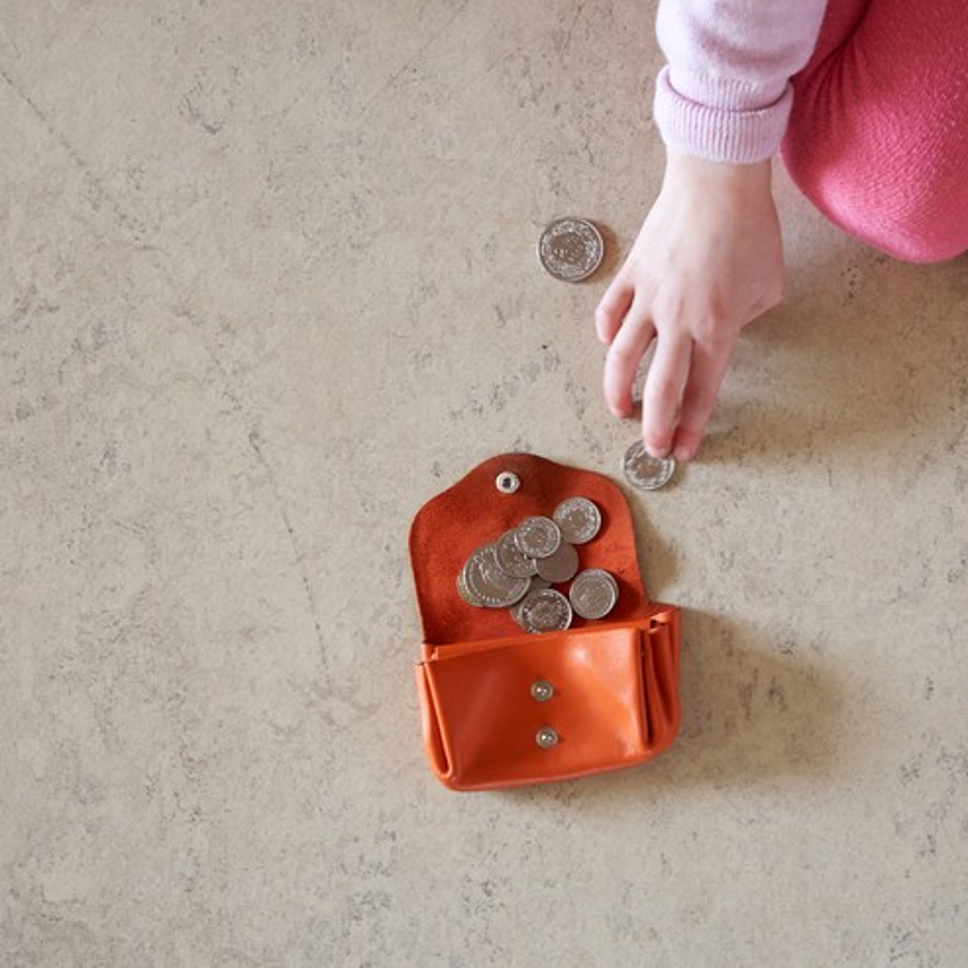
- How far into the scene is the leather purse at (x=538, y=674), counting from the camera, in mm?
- Roughly 930mm.
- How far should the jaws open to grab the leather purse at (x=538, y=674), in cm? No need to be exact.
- Roughly 11cm.
